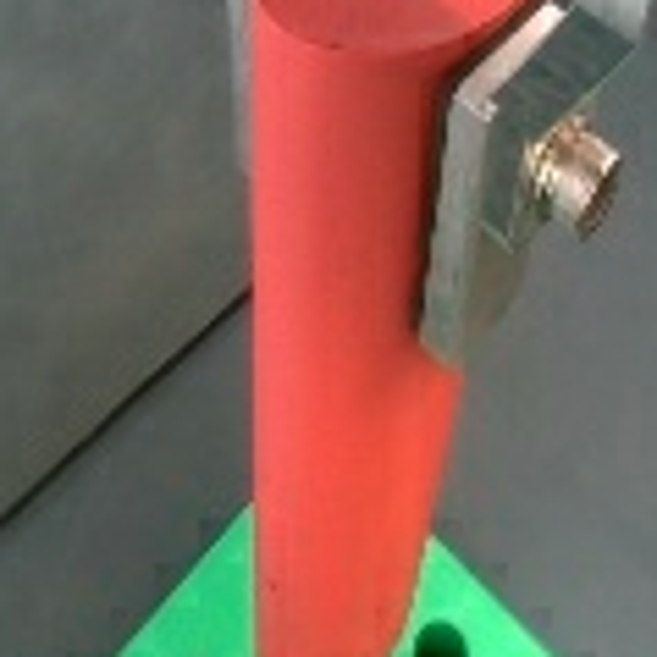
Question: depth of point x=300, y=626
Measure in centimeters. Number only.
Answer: 20.6

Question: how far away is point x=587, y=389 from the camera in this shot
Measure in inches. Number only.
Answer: 18.0

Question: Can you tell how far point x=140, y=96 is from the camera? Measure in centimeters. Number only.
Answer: 45.7

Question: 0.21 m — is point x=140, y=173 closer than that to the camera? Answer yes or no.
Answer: No

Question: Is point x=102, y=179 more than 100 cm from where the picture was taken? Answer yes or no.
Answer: No

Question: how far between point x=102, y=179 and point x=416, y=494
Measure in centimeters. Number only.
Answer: 30.5

